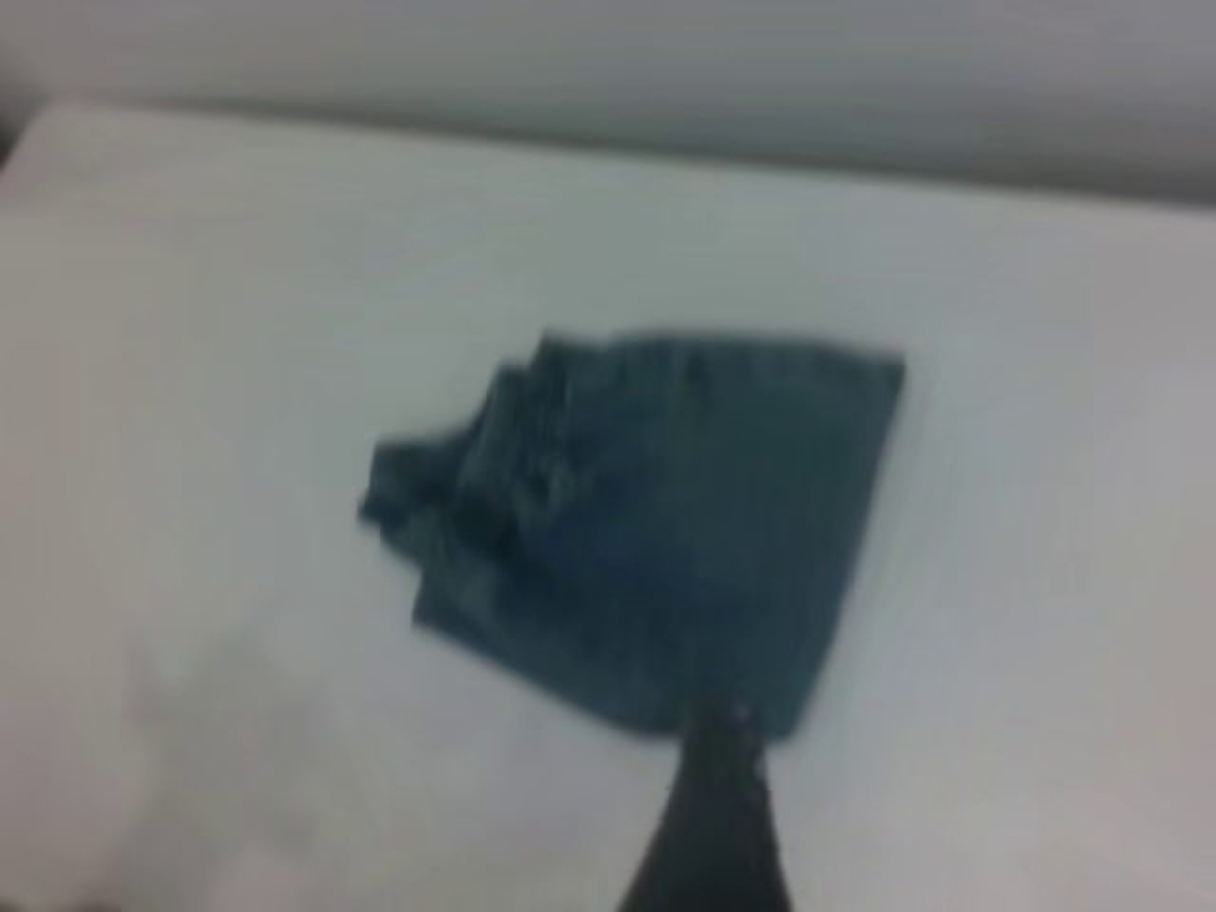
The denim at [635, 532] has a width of 0.224 meters.
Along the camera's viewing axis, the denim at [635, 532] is 0.666 meters out.
